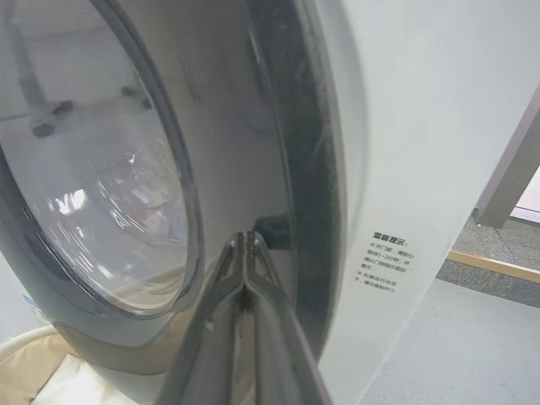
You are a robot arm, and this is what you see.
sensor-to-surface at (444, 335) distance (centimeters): 78.9
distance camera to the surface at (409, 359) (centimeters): 70.4
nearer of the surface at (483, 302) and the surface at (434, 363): surface at (434, 363)
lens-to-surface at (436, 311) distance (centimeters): 86.9
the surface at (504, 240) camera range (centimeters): 101.3
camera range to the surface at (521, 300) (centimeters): 95.3
